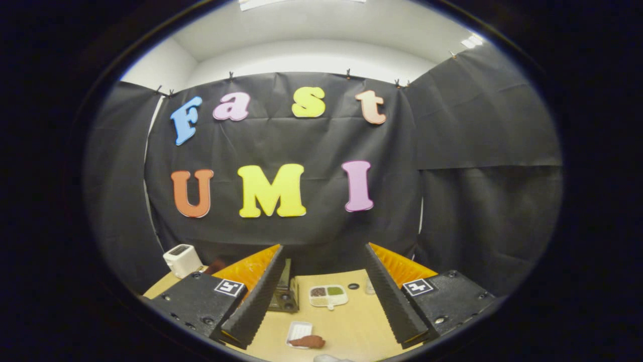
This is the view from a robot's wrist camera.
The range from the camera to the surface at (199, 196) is 710 millimeters.
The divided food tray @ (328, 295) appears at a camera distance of 539 millimeters.
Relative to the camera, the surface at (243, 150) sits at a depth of 786 millimeters.
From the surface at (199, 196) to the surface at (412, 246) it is 1328 millimeters.
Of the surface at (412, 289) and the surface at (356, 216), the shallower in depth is the surface at (412, 289).
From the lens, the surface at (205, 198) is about 721 millimeters away.
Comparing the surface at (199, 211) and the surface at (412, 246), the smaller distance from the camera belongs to the surface at (199, 211).
